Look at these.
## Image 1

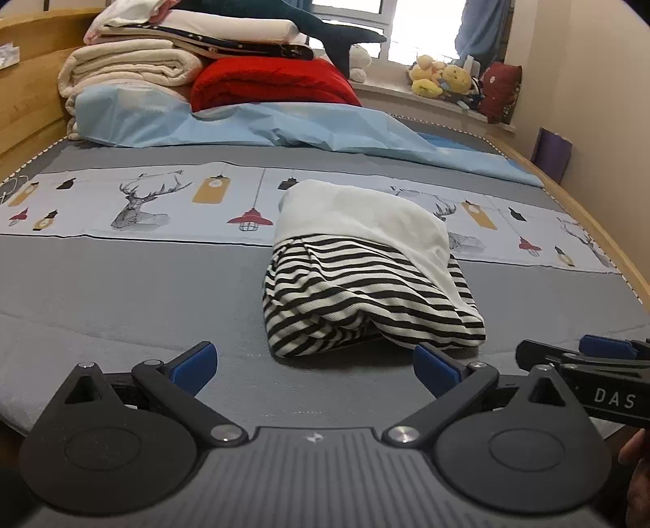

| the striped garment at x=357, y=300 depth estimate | 28.8 cm |
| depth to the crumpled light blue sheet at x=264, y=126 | 84.9 cm |
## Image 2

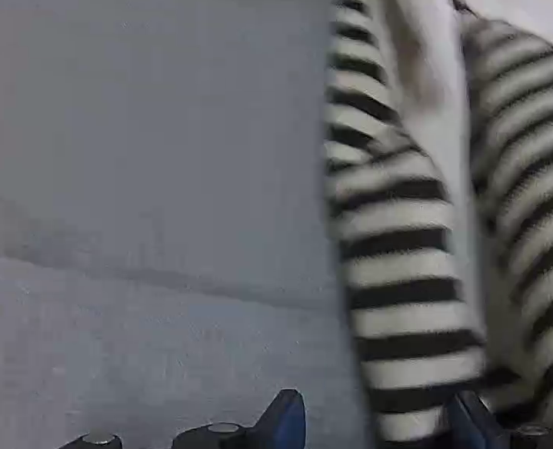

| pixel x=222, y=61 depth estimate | 23.9 cm |
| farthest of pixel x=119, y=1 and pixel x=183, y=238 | pixel x=119, y=1 |
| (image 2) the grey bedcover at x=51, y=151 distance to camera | 22.0 cm |
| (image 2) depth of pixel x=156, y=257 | 20.7 cm |
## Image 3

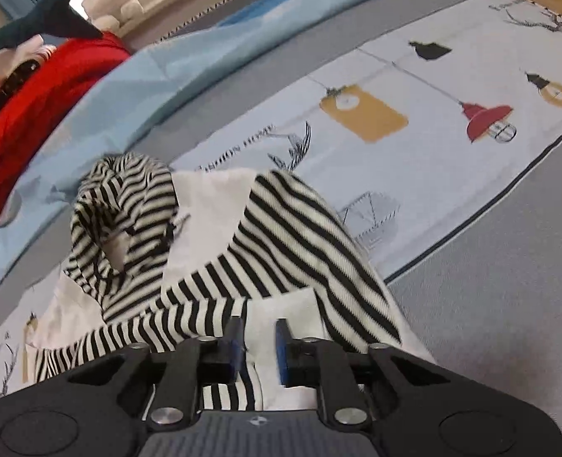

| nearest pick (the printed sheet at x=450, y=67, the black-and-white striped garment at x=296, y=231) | the black-and-white striped garment |
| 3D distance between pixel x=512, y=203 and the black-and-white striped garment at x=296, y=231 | 19.5 cm |
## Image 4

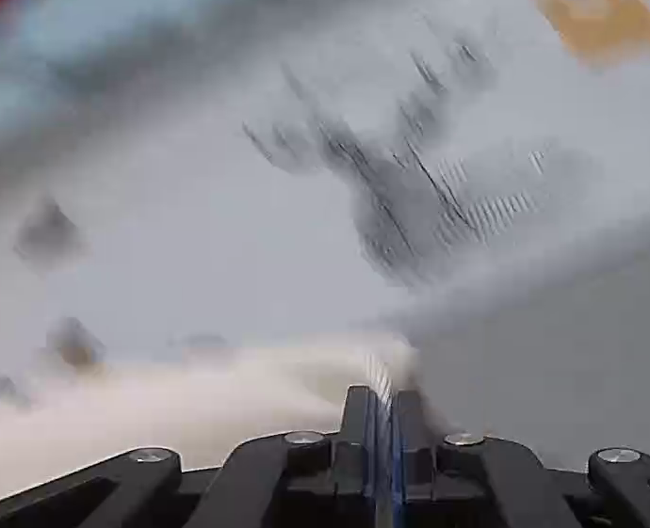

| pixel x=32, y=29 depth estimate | 78.8 cm |
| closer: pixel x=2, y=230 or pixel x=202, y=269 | pixel x=202, y=269 |
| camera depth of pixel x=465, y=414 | 28.6 cm |
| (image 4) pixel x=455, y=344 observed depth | 31.0 cm |
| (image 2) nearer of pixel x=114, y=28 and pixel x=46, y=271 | pixel x=46, y=271 |
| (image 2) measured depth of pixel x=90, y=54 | 23.7 cm |
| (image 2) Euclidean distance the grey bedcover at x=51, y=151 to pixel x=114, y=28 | 6.4 cm |
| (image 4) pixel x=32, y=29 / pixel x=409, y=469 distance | 84.7 cm |
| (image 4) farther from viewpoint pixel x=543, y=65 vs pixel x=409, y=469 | pixel x=543, y=65 |
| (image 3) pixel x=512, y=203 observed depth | 21.9 cm |
